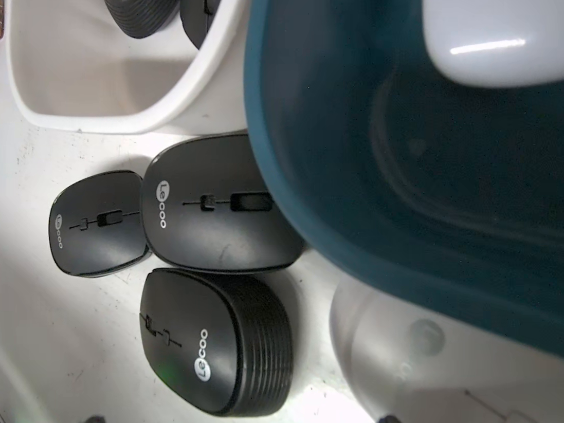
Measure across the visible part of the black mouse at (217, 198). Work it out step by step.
Real size ≈ 5.6 cm
Opposite edges: (208, 137), (229, 271)
Apparent size = √((229 - 208)² + (271 - 137)²) = 136 px
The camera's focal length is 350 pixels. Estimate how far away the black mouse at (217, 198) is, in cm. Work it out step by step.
Depth = focal length × real size / apparent size = 350 × 5.6 / 136 = 14.4 cm
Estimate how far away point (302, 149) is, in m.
0.09
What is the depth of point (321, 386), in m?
0.15
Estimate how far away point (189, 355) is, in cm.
15.2
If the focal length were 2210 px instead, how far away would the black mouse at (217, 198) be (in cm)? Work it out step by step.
Depth = focal length × real size / apparent size = 2210 × 5.6 / 136 = 91.0 cm
